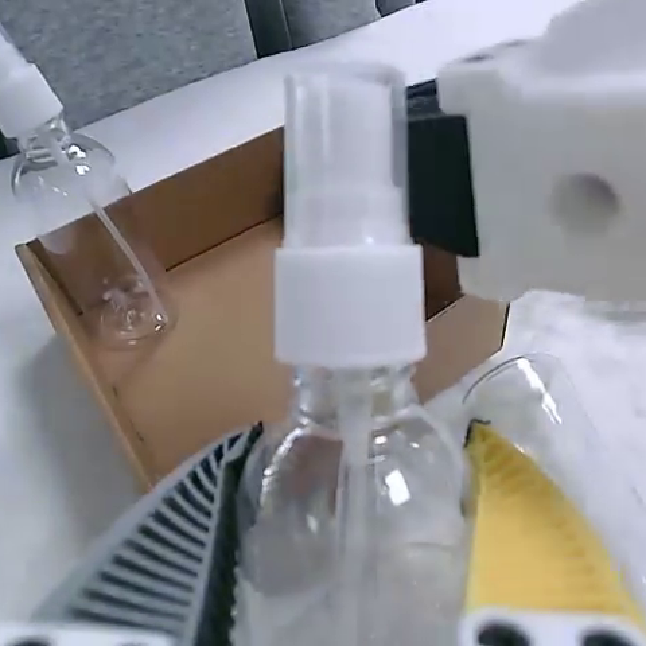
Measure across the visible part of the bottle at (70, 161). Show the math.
True size ≈ 3.7 cm
Edge pixels: (13, 189), (102, 146)
Size in the image = √((102 − 13)² + (189 − 146)²) = 99 px
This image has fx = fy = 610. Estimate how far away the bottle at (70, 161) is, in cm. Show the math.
Distance from the camera = focal length × true size / size in the image = 610 × 3.7 / 99 = 22.8 cm
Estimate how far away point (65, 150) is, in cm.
23.0
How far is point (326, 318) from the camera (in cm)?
9.4
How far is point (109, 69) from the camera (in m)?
0.414
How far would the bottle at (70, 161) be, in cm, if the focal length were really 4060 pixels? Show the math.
Distance from the camera = focal length × true size / size in the image = 4060 × 3.7 / 99 = 151.7 cm
